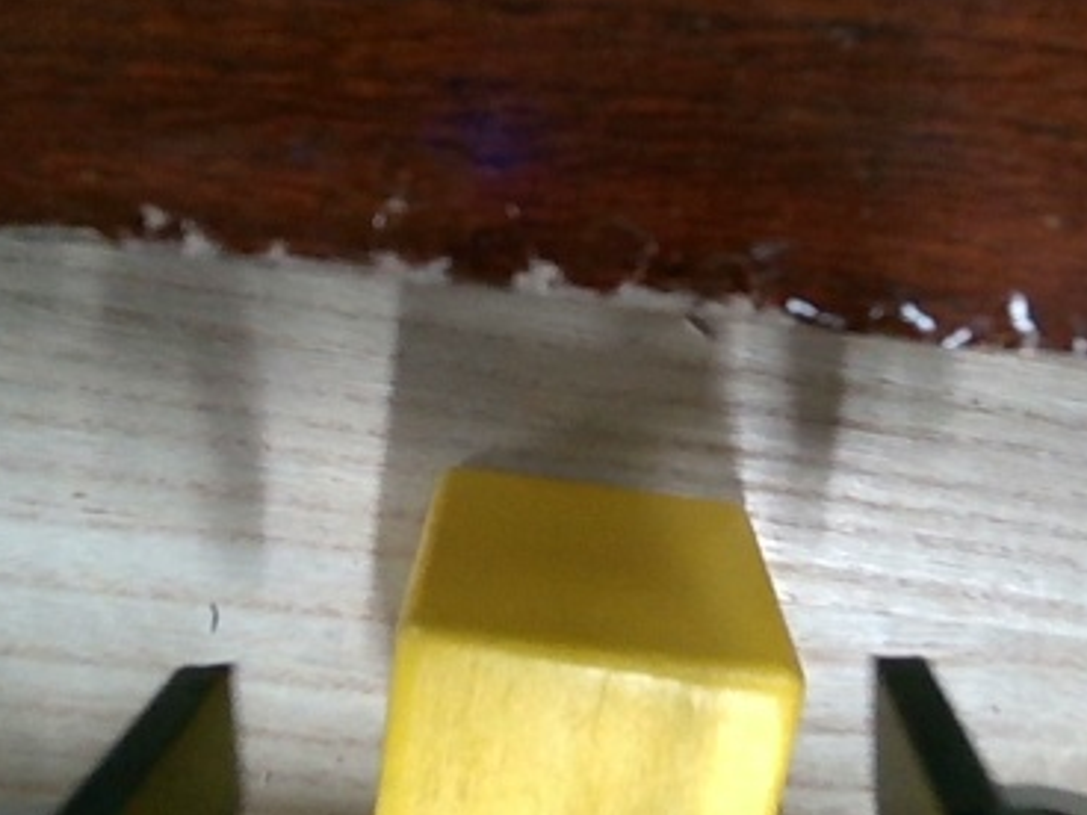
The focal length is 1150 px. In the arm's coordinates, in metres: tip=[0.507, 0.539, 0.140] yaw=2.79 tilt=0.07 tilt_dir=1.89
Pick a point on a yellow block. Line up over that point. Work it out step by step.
Yellow block: at (595, 710)
Where the gripper would land: (555, 686)
Error right in the image: about 0.005 m
Error up in the image: about 0.016 m (as if seen from straight overhead; perspective puts the point's pixel below the landing spot)
Image right, in the arm's axes = (cos(yaw), sin(yaw)) = (cos(2.79), sin(2.79)) = (-0.939, 0.344)
Image up, in the arm's axes = (-sin(yaw), cos(yaw)) = (-0.344, -0.939)
Move = error right * image right + error up * image up = 0.005 * (-0.939, 0.344) + 0.016 * (-0.344, -0.939) = (-0.010, -0.013) m
Goal = tip + move = (0.507, 0.539) + (-0.010, -0.013) = (0.497, 0.526) m
Length of the move = sqrt((-0.010)^2 + (-0.013)^2) = 0.016 m
Lined up before the move (within 0.02 m)? 0.016 < 0.02, so yes
